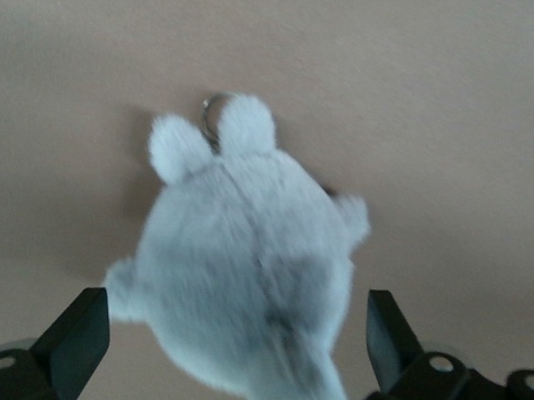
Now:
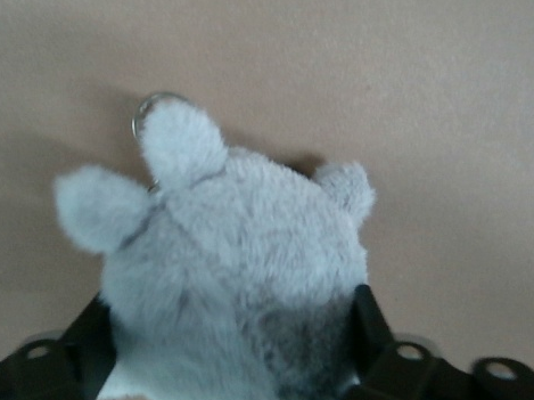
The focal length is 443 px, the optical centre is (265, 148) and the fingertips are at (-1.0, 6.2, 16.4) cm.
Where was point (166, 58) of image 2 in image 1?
[196, 90]
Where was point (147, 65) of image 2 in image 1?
[180, 95]
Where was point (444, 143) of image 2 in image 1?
[423, 163]
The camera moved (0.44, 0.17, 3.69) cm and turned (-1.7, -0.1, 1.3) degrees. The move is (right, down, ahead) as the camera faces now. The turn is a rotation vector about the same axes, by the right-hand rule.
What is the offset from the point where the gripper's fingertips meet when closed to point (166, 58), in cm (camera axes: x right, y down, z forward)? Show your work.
In image 1: (196, 90)
Lens distortion: small
With the camera's turn undone = (196, 90) rotated by (1.7, 0.1, -1.3) degrees = (195, 78)
Disparity in x = 195 − 166 = 29 px
Pixels from centre = 195 − 265 = -70 px
Depth = (focal length × move right − pixels from centre × move ahead) ÷ disparity = (443 × 0.44 − (-70) × 3.69) ÷ 29 = (194.92 − (-258.3)) ÷ 29 = 453.22 ÷ 29 = 15.6 cm
Right of the camera = (x − centre x) × depth ÷ focal length = (166 − 265) × 15.6 ÷ 443 = -3.5 cm
Down from the camera = (y − centre y) × depth ÷ focal length = (58 − 148) × 15.6 ÷ 443 = -3.2 cm
Offset = (right, down, depth) − fingertips = (-3.5, -3.2, 15.6) − (-1.0, 6.2, 16.4) = (-2.5, -9.4, -0.8) cm
Would the fingertips close on that exact spot? no
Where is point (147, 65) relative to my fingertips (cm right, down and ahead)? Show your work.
In image 1: (180, 95)
Lens distortion: small
With the camera's turn undone = (180, 95) rotated by (1.7, 0.1, -1.3) degrees = (179, 84)
Disparity in x = 179 − 147 = 32 px
Pixels from centre = 179 − 265 = -86 px
Depth = (focal length × move right − pixels from centre × move ahead) ÷ disparity = (443 × 0.44 − (-86) × 3.69) ÷ 32 = (194.92 − (-317.34)) ÷ 32 = 512.26 ÷ 32 = 16.0 cm
Right of the camera = (x − centre x) × depth ÷ focal length = (147 − 265) × 16.0 ÷ 443 = -4.3 cm
Down from the camera = (y − centre y) × depth ÷ focal length = (65 − 148) × 16.0 ÷ 443 = -3.0 cm
Offset = (right, down, depth) − fingertips = (-4.3, -3.0, 16.0) − (-1.0, 6.2, 16.4) = (-3.3, -9.2, -0.4) cm
Would the fingertips close on that exact spot? no
